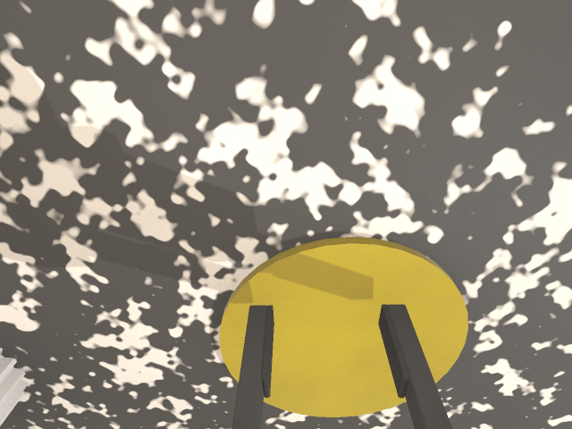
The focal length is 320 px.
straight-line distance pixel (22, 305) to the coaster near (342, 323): 122 millimeters.
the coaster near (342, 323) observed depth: 122 millimeters.
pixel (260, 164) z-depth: 97 millimeters.
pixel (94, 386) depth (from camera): 146 millimeters.
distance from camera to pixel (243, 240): 110 millimeters.
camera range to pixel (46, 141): 93 millimeters.
